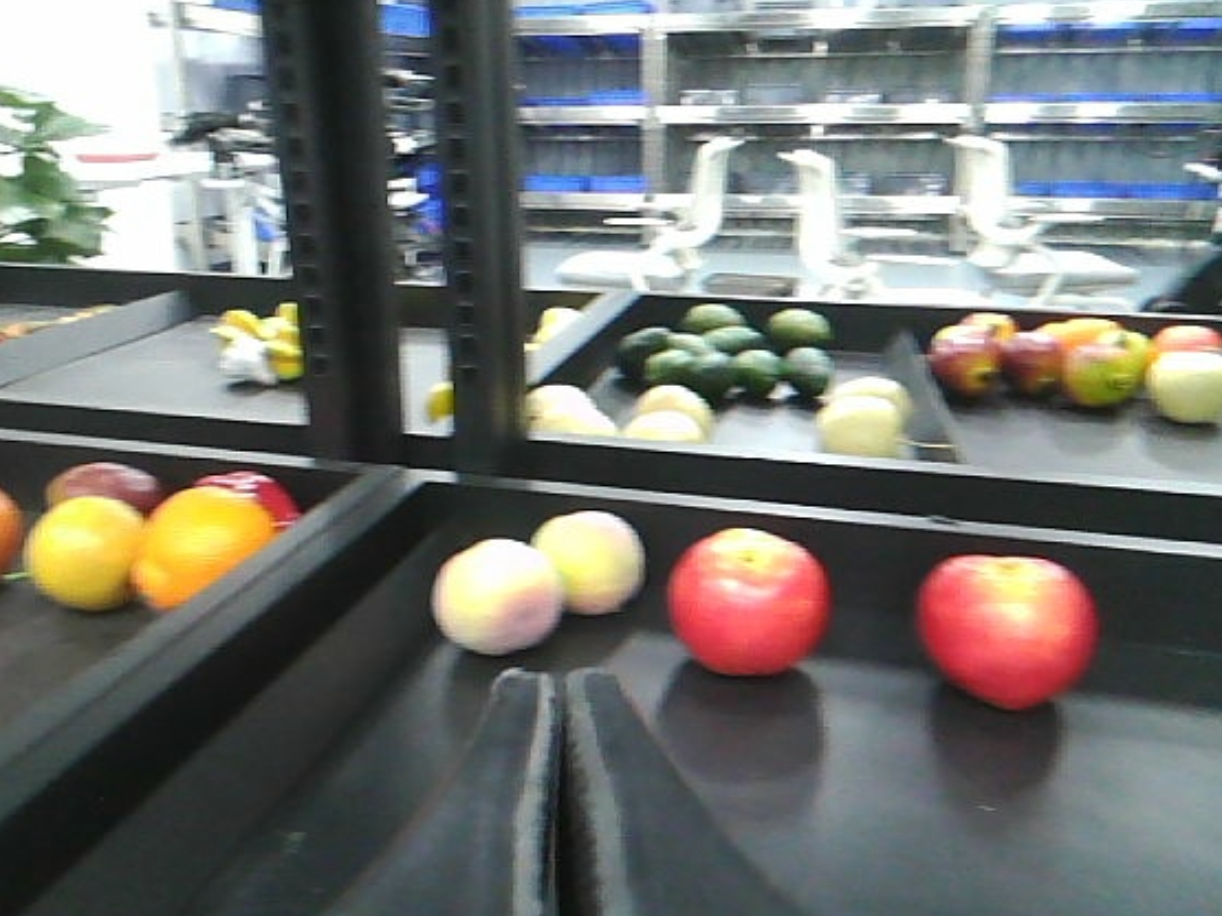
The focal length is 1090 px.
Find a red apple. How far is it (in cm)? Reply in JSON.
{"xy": [1009, 624], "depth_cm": 63.9}
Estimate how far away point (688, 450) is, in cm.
91.1
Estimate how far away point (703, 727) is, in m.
0.651
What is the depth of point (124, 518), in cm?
79.5
